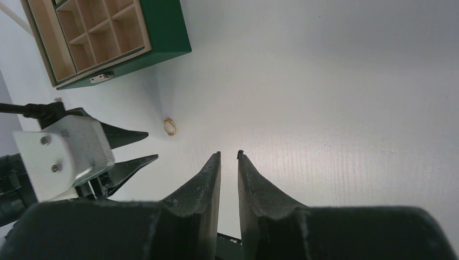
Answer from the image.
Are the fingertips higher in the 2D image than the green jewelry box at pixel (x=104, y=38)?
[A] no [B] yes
A
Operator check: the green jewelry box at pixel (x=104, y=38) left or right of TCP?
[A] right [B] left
B
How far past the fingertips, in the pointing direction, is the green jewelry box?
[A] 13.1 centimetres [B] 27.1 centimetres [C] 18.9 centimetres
C
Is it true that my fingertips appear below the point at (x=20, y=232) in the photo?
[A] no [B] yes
A
